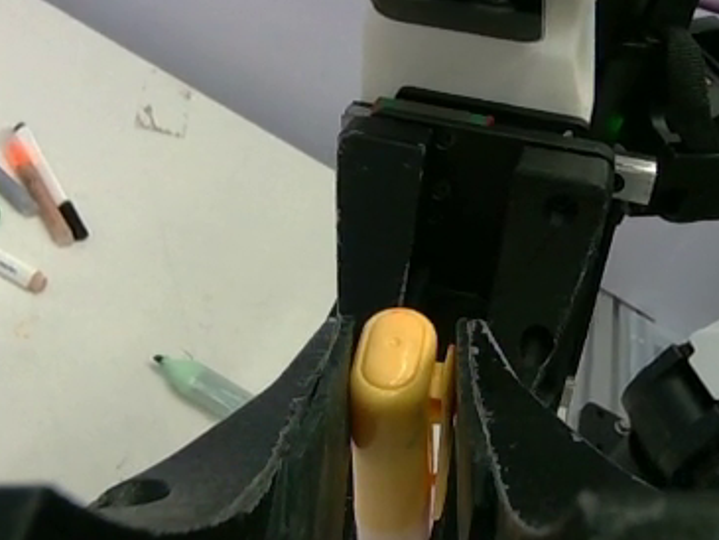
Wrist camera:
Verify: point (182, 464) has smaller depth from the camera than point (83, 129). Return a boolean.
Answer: true
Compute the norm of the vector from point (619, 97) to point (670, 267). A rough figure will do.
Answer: 58cm
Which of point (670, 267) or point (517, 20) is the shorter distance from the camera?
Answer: point (517, 20)
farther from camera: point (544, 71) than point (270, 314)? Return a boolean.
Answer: false
